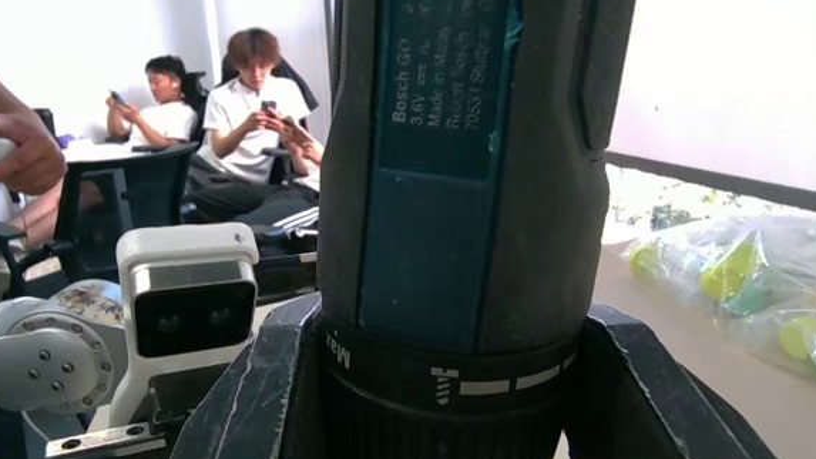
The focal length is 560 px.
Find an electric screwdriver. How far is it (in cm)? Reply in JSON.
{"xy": [484, 22], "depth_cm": 5.9}
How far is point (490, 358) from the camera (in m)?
0.068
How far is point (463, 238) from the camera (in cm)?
6.4
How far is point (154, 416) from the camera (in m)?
0.202
